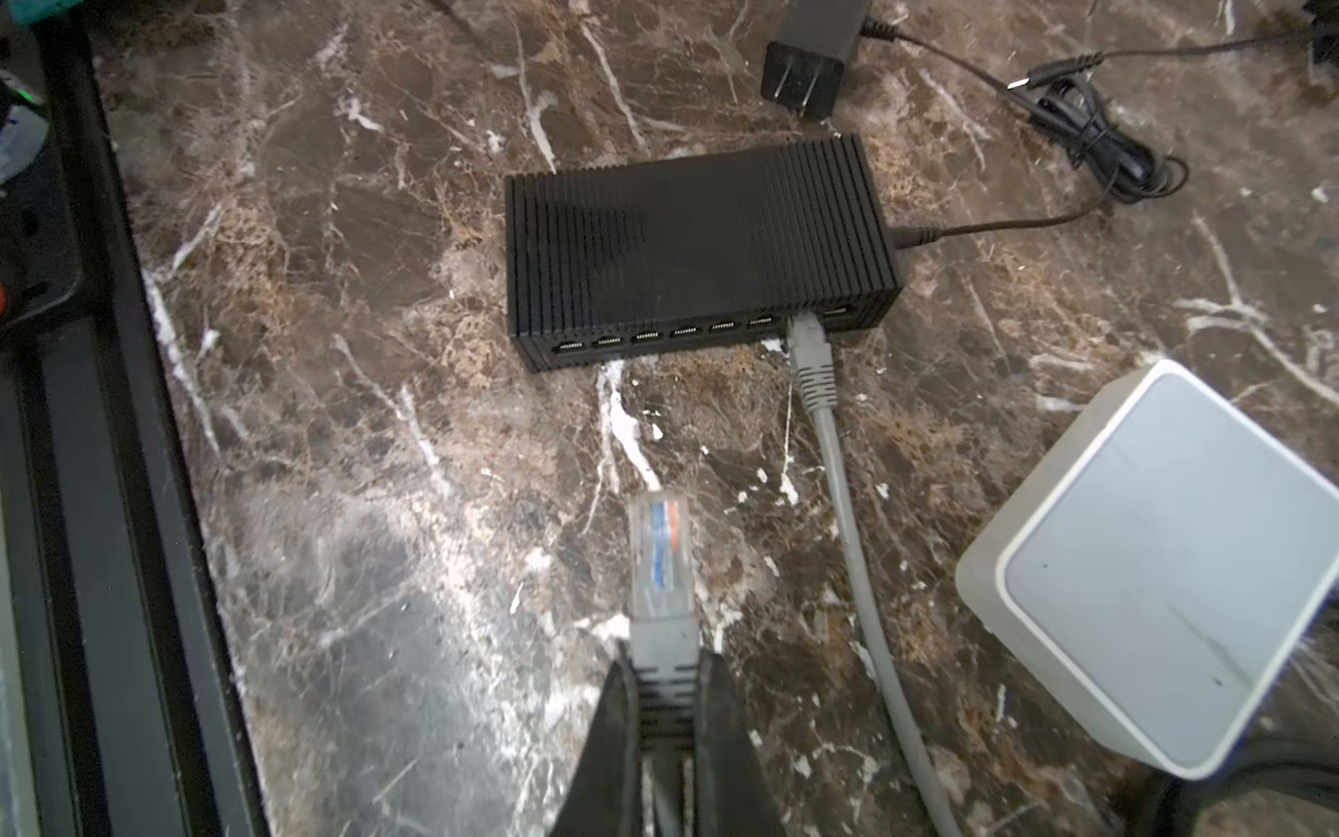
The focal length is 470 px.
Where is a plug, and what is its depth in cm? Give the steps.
Location: (811, 50)
Endpoints: (777, 33), (850, 62)
Span in pixels = √((850 - 777)² + (62 - 33)²) = 79 px
Physical span ≈ 3.3 cm
Distance from the camera = focal length · physical span / span in pixels = 470 · 3.3 / 79 = 19.6 cm
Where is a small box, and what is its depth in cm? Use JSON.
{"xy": [1151, 570], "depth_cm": 14.0}
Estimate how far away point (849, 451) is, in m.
0.17
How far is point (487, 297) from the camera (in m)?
0.20
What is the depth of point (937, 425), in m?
0.18
